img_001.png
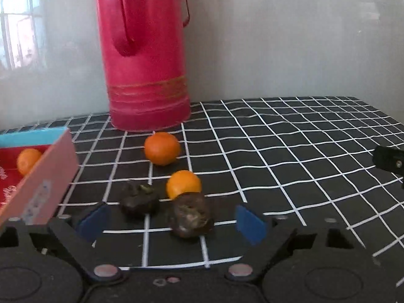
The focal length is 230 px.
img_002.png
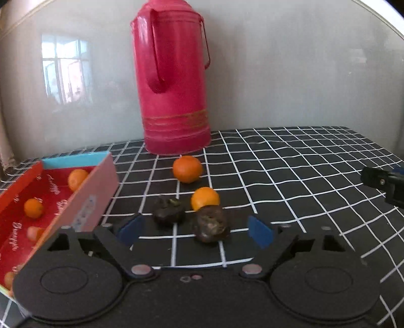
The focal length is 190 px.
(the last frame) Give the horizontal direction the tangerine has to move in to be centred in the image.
Right
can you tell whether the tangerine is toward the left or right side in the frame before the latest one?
Left
